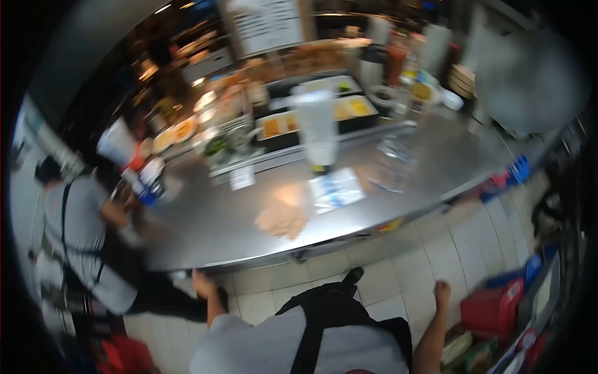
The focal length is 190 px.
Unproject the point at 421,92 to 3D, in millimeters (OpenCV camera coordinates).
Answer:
(548, -436, 671)

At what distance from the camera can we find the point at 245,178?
703 mm

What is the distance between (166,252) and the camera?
32.39 inches

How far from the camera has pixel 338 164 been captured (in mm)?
667

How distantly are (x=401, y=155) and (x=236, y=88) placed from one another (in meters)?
0.742

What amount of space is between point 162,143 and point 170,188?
0.269 meters

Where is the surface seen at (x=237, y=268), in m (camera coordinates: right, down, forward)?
(-0.485, 0.610, 1.286)

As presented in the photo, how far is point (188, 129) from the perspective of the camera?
2.845 ft

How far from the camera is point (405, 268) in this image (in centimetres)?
113.2

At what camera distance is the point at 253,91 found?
2.326ft

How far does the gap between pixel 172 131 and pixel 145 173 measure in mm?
288

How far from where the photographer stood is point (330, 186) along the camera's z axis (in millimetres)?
633

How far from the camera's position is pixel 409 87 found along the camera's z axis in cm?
70.3

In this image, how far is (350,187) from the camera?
0.620 meters

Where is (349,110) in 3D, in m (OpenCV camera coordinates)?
(0.182, -0.294, 0.673)

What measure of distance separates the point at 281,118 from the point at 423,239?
1303 mm
